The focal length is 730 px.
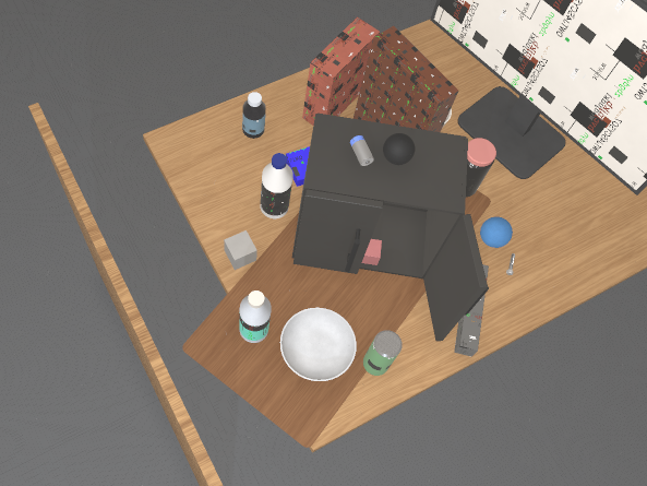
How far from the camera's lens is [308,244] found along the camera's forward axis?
4.788 ft

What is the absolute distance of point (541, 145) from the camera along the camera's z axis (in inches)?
68.88

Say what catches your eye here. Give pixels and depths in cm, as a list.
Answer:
- can [382, 352]: 135.6 cm
- ball [495, 232]: 157.7 cm
- monitor [584, 74]: 149.2 cm
- bottle [253, 116]: 160.8 cm

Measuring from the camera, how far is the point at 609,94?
1475 millimetres

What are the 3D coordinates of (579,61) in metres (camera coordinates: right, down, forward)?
(0.505, -0.358, 1.480)

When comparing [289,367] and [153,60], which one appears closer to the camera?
[289,367]

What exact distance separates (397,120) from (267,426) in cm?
92.6

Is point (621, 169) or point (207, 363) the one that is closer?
point (207, 363)

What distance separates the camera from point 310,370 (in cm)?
145.4

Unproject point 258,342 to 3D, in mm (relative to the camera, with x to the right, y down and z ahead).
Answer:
(-132, 201, 1475)

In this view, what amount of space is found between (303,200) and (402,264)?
34.2cm

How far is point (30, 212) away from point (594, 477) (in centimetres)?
179.6

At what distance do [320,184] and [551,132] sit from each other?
73.5 cm

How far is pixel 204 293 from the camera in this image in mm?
2146

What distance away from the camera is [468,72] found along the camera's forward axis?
6.016 ft

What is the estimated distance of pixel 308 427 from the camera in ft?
4.641

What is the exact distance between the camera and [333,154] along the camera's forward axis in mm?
1329
